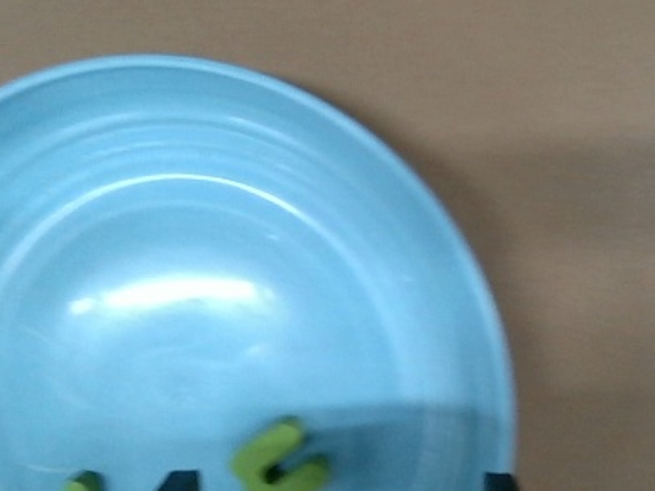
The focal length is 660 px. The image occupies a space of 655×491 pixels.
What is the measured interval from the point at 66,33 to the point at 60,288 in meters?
0.08

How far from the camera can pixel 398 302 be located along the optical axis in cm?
19.0

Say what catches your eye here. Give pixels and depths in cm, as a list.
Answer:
- blue plate (38, 200): 20.7 cm

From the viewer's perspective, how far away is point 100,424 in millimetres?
211

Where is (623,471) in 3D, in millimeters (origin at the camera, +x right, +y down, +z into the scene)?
(91, 70, 192)

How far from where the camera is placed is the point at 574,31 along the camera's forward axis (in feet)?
0.63

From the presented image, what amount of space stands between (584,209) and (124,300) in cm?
14.4

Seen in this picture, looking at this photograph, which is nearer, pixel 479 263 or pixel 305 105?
pixel 305 105

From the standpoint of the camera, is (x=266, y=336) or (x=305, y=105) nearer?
(x=305, y=105)

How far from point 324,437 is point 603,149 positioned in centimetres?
12.1

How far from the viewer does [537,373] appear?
0.641 feet

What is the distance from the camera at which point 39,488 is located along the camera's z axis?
0.21m

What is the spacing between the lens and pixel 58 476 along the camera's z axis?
0.21 metres

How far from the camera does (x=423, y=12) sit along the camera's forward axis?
0.647 feet

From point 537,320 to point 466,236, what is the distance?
3.4 cm

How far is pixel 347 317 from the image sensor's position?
0.20m

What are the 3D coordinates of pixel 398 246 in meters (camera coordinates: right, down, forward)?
(0.020, 0.000, 0.185)
